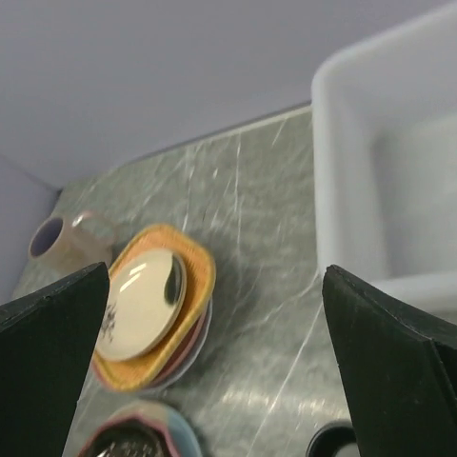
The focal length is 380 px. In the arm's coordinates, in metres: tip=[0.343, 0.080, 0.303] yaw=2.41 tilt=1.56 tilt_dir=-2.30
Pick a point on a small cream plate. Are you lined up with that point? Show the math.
Small cream plate: at (148, 288)
Going straight down, the gripper lands at: (388, 416)
Error right in the picture ≈ -0.252 m
Error up in the picture ≈ 0.173 m
Picture right, in the arm's axes = (cos(yaw), sin(yaw)) = (cos(2.41), sin(2.41)) = (-0.744, 0.668)
Picture up, in the arm's axes = (-sin(yaw), cos(yaw)) = (-0.668, -0.744)
Move = error right · picture right + error up · picture up = -0.252 · (-0.744, 0.668) + 0.173 · (-0.668, -0.744) = (0.072, -0.297) m
Target = tip + move = (0.343, 0.080) + (0.072, -0.297) = (0.415, -0.217) m
Length of the move = √(0.072² + (-0.297)²) = 0.306 m
Lined up (within 0.02 m)? 0.306 ≥ 0.02, so no
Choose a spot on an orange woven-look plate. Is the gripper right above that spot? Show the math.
Orange woven-look plate: at (130, 375)
Going straight down, the gripper lands at: (388, 416)
Error right in the picture ≈ -0.261 m
Error up in the picture ≈ 0.060 m
Picture right, in the arm's axes = (cos(yaw), sin(yaw)) = (cos(2.41), sin(2.41)) = (-0.744, 0.668)
Picture up, in the arm's axes = (-sin(yaw), cos(yaw)) = (-0.668, -0.744)
Move = error right · picture right + error up · picture up = -0.261 · (-0.744, 0.668) + 0.060 · (-0.668, -0.744) = (0.154, -0.219) m
Target = tip + move = (0.343, 0.080) + (0.154, -0.219) = (0.497, -0.139) m
Length of the move = √(0.154² + (-0.219)²) = 0.268 m
Lined up (within 0.02 m)? 0.268 ≥ 0.02, so no
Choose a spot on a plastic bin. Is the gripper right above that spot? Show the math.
Plastic bin: at (419, 105)
Going straight down, the gripper lands at: (388, 416)
Error right in the picture ≈ 0.134 m
Error up in the picture ≈ 0.325 m
Picture right, in the arm's axes = (cos(yaw), sin(yaw)) = (cos(2.41), sin(2.41)) = (-0.744, 0.668)
Picture up, in the arm's axes = (-sin(yaw), cos(yaw)) = (-0.668, -0.744)
Move = error right · picture right + error up · picture up = 0.134 · (-0.744, 0.668) + 0.325 · (-0.668, -0.744) = (-0.317, -0.152) m
Target = tip + move = (0.343, 0.080) + (-0.317, -0.152) = (0.026, -0.072) m
Length of the move = √((-0.317)² + (-0.152)²) = 0.352 m
Lined up (within 0.02 m)? 0.352 ≥ 0.02, so no
